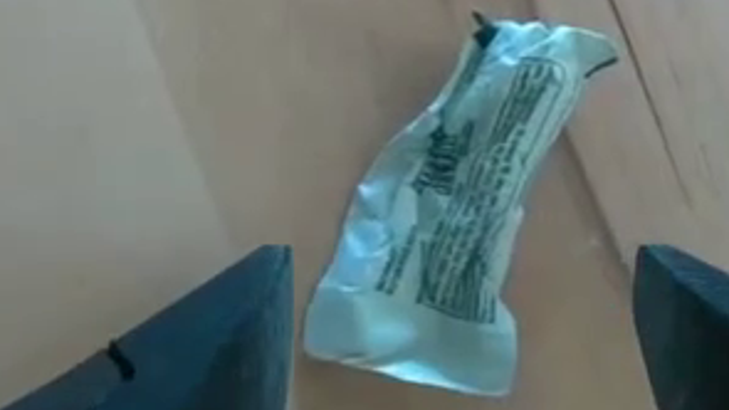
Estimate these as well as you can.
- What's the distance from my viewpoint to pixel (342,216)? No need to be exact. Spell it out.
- twelve centimetres
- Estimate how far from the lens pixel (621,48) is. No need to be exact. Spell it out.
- twelve centimetres
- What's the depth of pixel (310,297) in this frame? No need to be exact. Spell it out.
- twelve centimetres
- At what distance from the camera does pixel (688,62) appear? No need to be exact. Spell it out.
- twelve centimetres
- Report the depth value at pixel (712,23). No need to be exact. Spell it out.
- twelve centimetres
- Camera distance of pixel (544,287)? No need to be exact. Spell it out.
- twelve centimetres
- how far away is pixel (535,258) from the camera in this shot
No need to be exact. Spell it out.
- twelve centimetres
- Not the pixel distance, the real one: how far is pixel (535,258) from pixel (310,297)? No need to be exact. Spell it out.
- three centimetres
